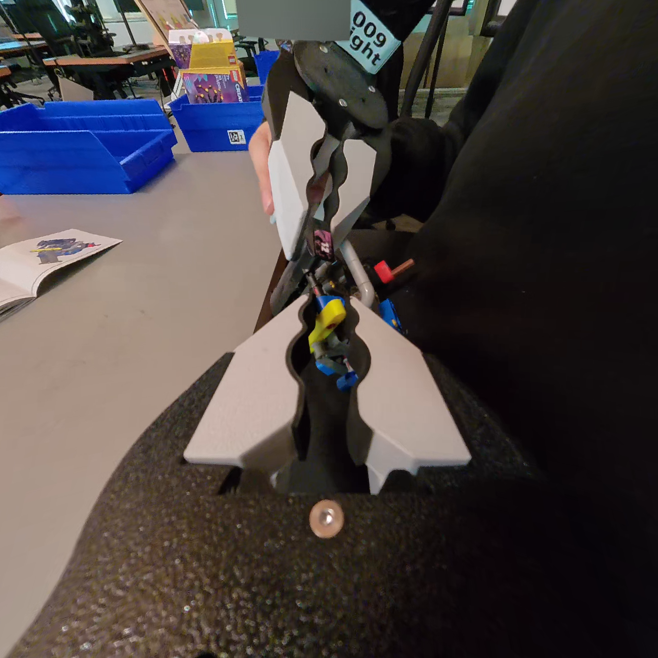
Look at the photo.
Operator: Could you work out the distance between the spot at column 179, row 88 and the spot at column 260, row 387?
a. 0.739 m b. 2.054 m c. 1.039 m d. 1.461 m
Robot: d. 1.461 m
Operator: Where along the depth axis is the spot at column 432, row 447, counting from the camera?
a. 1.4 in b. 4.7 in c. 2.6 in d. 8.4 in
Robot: c. 2.6 in
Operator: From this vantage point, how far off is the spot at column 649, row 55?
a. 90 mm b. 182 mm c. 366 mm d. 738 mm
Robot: a. 90 mm
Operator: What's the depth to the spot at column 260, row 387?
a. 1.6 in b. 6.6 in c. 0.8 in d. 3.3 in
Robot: d. 3.3 in
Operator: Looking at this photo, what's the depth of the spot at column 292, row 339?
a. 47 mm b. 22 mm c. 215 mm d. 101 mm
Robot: d. 101 mm
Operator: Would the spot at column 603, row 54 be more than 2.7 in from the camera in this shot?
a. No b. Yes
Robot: b. Yes
